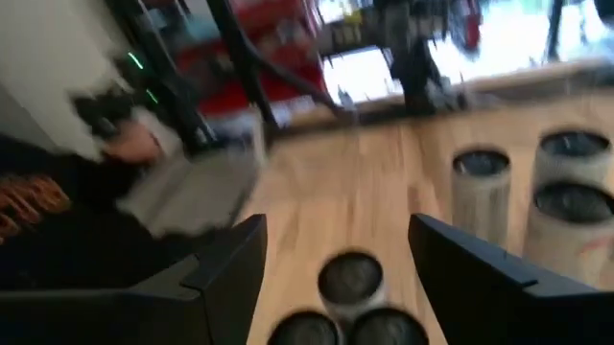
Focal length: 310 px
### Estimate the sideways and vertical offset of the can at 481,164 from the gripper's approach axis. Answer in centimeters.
right: 15.3 centimeters / down: 4.3 centimeters

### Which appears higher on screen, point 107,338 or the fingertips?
the fingertips

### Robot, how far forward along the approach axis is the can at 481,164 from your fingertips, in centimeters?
roughly 19.0 centimeters

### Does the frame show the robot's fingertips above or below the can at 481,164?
below

